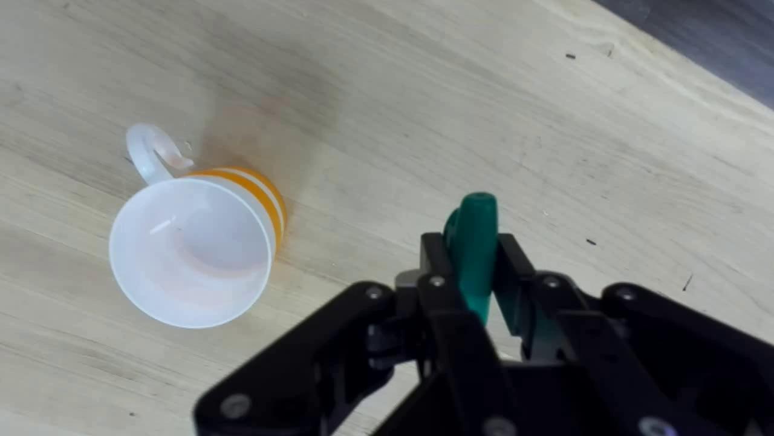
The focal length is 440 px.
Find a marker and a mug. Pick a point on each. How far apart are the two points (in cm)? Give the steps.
Marker: at (476, 242), depth ~ 15.3 cm
Mug: at (197, 254), depth ~ 27.6 cm
Difference in the image plane ~ 15.0 cm
Depth difference = 27.6 - 15.3 = 12.3 cm
Distance = sqrt(difference in the image plane**2 + depth difference**2) = sqrt(15.0**2 + 12.3**2) = 19.4 cm
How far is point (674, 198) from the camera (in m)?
0.31
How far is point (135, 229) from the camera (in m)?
0.20
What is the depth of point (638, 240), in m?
0.32
